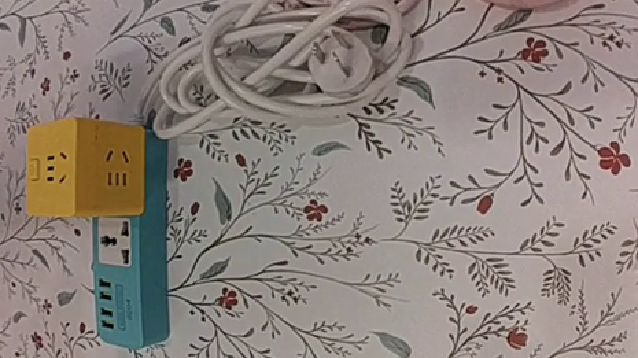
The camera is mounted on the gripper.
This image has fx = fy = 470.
Query: The plug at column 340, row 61 is the goal: which vertical direction on screen gets the small adapter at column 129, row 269 there?
Result: up
Query: Is the gripper opening of 2 cm too narrow to fit around the plug? (Y/N)
Result: Y
Query: Across the image, toward the small adapter, which way does the plug need to go? Left or right?
Result: left
